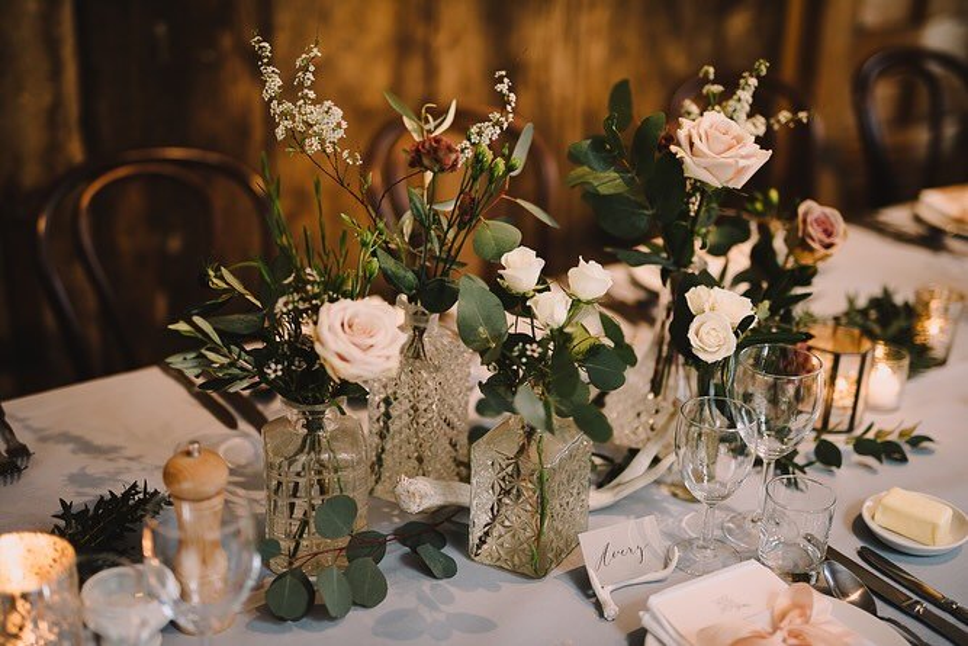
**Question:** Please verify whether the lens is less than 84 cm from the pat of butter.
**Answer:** No

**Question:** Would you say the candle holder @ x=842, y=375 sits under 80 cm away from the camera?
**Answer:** No

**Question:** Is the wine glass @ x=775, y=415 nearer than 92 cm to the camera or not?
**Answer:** No

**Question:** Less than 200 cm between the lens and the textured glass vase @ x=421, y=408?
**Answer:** Yes

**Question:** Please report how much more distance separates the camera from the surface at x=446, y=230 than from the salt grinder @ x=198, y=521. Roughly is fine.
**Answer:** Roughly 18 cm

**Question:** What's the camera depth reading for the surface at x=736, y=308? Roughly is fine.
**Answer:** Roughly 138 cm

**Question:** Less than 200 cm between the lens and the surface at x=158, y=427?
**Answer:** Yes

